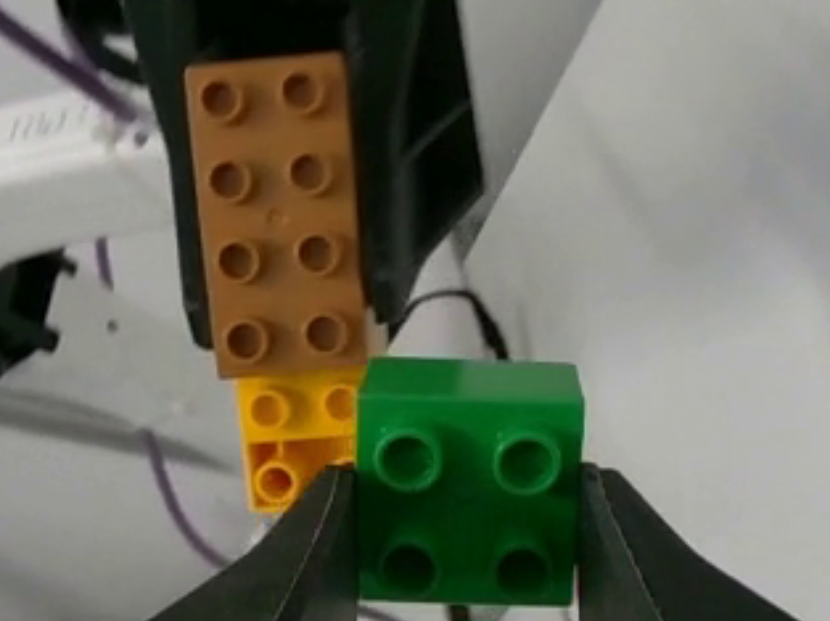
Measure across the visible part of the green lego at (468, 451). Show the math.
True span ≈ 3.4 cm
Endpoints: (462, 603), (473, 360)
Span in pixels = √((473 - 462)² + (603 - 360)²) = 243 px
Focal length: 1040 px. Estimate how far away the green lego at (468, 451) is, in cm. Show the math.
Distance from the camera = focal length · true span / span in pixels = 1040 · 3.4 / 243 = 14.6 cm
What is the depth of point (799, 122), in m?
0.550
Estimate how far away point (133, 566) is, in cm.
128.3
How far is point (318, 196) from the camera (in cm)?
21.2
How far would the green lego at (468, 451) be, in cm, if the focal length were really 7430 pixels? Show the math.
Distance from the camera = focal length · true span / span in pixels = 7430 · 3.4 / 243 = 104.0 cm
